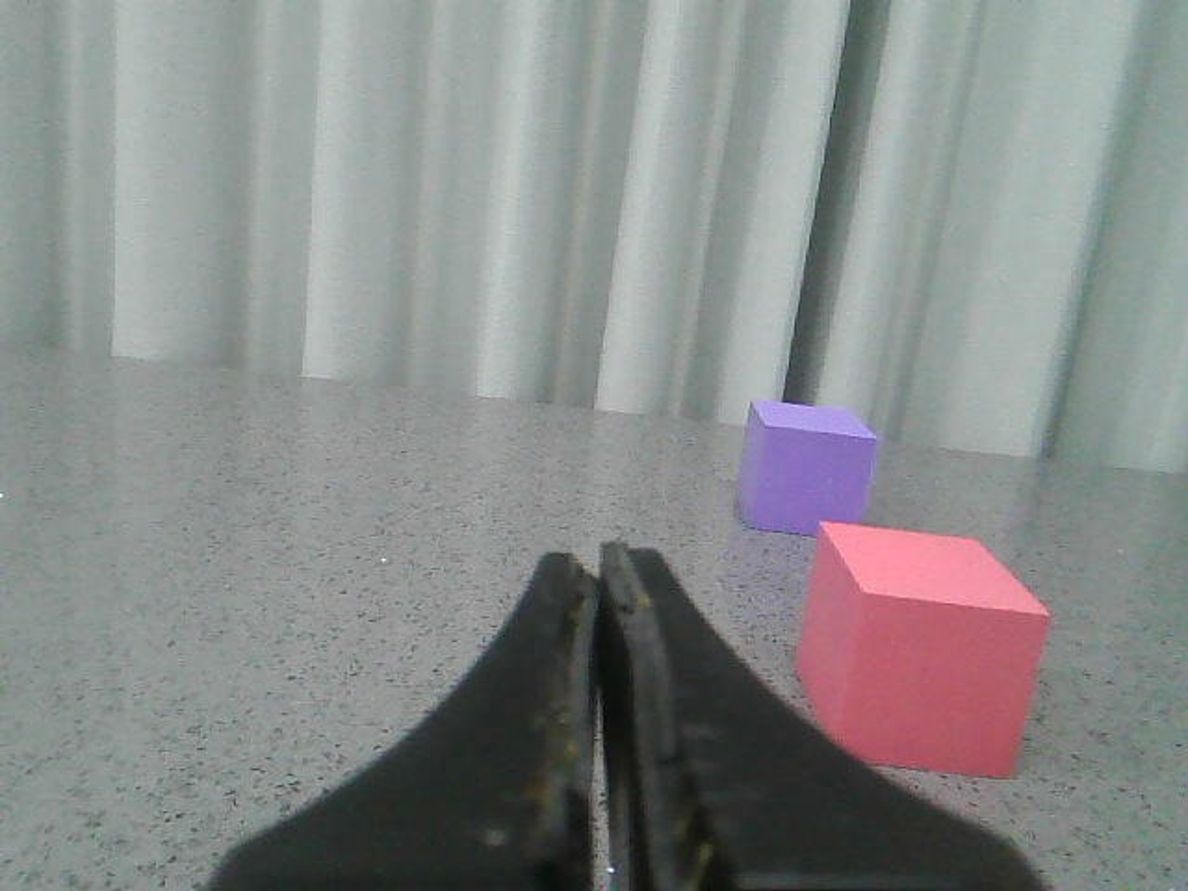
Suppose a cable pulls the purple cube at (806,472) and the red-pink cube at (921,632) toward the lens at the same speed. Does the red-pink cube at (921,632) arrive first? yes
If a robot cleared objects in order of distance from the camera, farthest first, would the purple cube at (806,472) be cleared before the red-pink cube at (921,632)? yes
